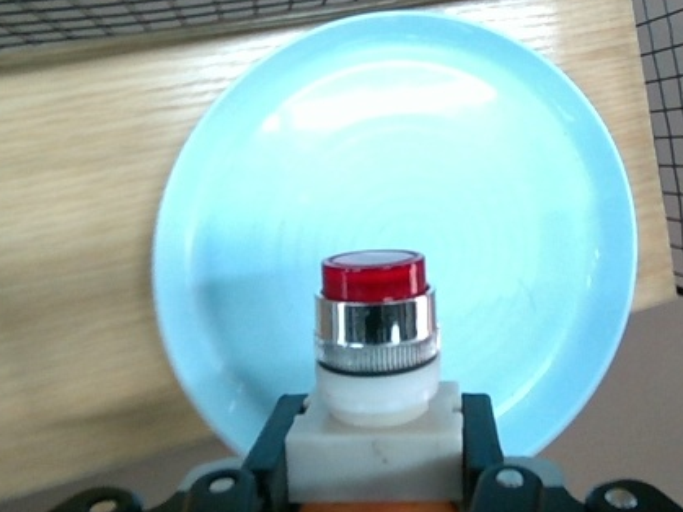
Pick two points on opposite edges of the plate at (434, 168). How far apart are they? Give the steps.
Real size ≈ 18.1 cm
Opposite edges: (155, 231), (636, 234)
Size in the image = √((636 − 155)² + (234 − 231)²) = 481 px
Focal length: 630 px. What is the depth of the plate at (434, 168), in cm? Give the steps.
Distance = focal length × real size / size in the image = 630 × 18.1 / 481 = 23.7 cm
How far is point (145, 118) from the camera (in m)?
0.222
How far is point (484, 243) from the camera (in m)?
0.255
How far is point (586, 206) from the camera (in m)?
0.261
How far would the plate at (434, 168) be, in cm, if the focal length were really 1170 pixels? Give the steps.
Distance = focal length × real size / size in the image = 1170 × 18.1 / 481 = 44.0 cm
